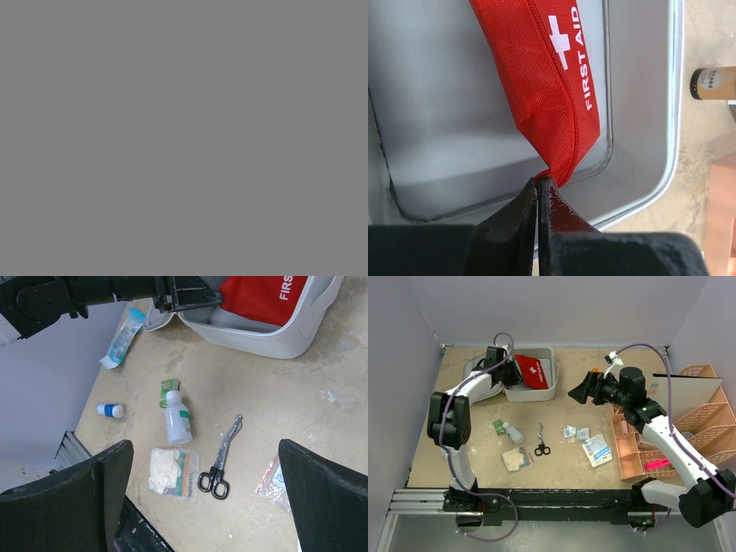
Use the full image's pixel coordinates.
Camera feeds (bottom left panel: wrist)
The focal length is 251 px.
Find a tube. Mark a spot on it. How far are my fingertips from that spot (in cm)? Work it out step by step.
Where the fingertips would meet: pixel (205, 443), depth ≈ 15.0 cm
Tube: pixel (124, 336), depth ≈ 66.1 cm
Forward = object depth - fingertip depth = 66.1 - 15.0 = 51.1 cm
Right of the fingertips ≈ -22.3 cm
Down from the fingertips ≈ -23.2 cm
Straight-line distance = √(forward² + right² + down²) = √(51.1² + (-22.3)² + (-23.2)²) = 60.4 cm
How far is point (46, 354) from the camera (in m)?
0.642
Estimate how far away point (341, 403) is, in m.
0.336
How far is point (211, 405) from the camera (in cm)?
46.4
